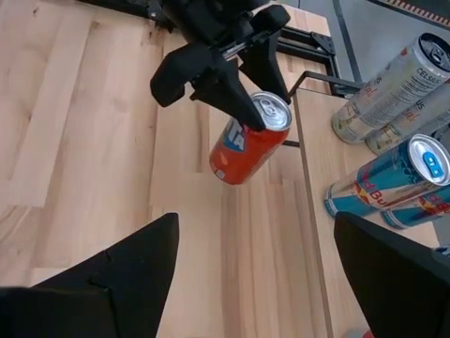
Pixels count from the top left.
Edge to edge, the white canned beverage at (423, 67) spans 5.3 centimeters.
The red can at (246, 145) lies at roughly 33.7 centimeters from the camera.
